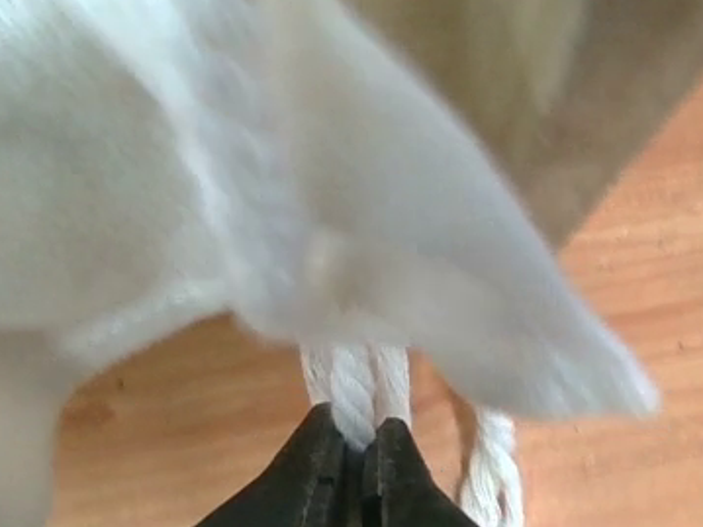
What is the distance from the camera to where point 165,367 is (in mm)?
177

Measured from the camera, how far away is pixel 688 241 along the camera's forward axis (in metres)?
0.18

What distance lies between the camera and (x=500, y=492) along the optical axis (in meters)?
0.17

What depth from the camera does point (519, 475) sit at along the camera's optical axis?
16.8 centimetres

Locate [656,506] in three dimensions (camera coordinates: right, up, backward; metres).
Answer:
(0.063, -0.050, -0.166)

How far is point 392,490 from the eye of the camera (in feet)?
0.33

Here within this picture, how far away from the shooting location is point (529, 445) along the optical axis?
17.0 cm

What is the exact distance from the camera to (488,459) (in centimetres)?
16.8

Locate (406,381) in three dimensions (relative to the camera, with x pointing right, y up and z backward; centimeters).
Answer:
(1.1, -2.3, -16.1)

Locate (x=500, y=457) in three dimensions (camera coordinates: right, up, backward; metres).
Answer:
(0.031, -0.040, -0.168)

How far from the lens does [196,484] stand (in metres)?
0.17

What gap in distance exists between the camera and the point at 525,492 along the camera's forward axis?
168 millimetres
